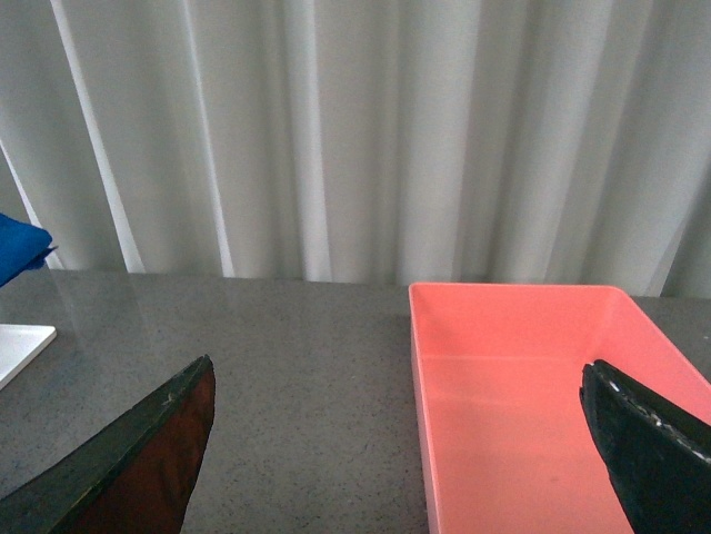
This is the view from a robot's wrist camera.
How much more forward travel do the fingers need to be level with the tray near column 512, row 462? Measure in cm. about 19.9 centimetres
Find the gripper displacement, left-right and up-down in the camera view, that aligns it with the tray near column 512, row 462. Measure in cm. right: 14.2 centimetres and down: 29.9 centimetres
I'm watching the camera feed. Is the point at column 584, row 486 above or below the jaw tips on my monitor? below
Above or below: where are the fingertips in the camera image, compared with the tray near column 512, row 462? above
